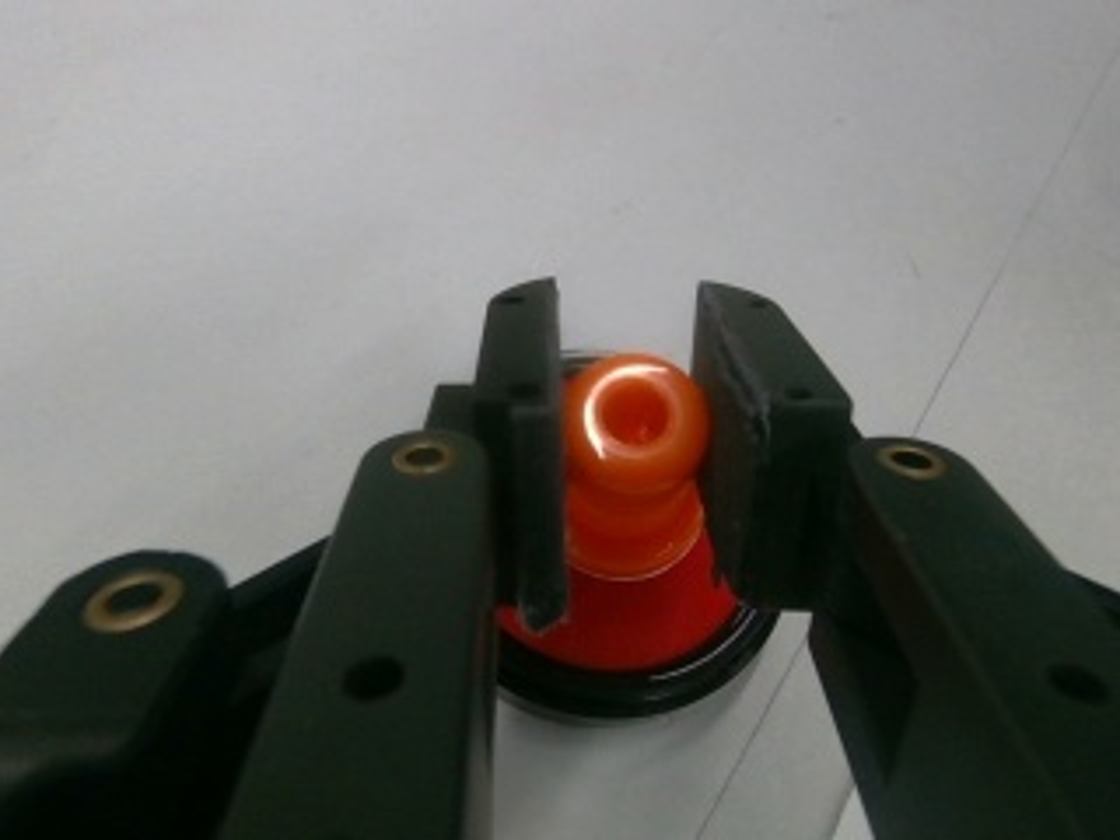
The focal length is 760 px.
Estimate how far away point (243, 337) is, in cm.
15.3
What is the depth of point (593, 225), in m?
0.184
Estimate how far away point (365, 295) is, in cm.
16.3
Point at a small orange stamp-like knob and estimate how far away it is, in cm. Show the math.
Pixel: (631, 400)
Opposite edges: (637, 355), (637, 575)
Span in the image = 575 - 355 = 220 px
Actual span ≈ 3.1 cm
Depth = focal length × actual span / span in the image = 760 × 3.1 / 220 = 10.7 cm
